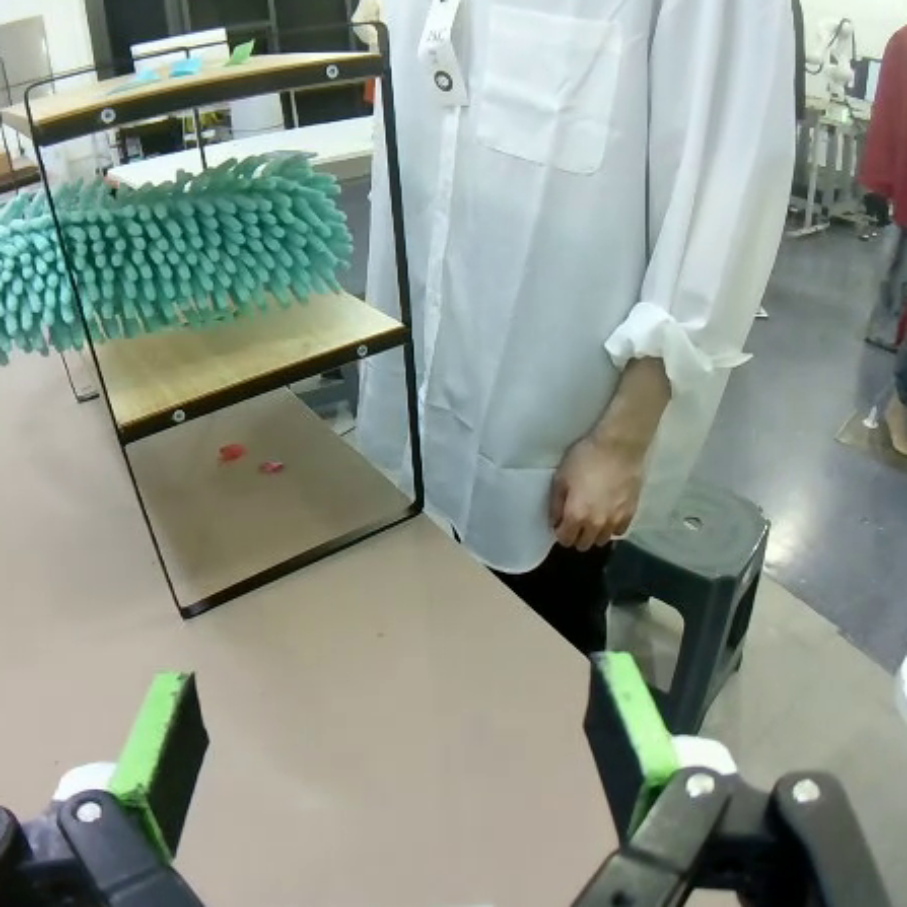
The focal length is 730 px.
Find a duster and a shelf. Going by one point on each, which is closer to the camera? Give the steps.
Duster: at (130, 250), depth ≈ 41.9 cm
Shelf: at (252, 358), depth ≈ 47.0 cm
Comparison: 41.9 < 47.0
Answer: duster
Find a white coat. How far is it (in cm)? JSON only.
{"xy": [587, 232], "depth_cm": 51.3}
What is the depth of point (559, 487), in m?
0.62
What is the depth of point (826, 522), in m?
1.54
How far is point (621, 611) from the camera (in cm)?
140.6
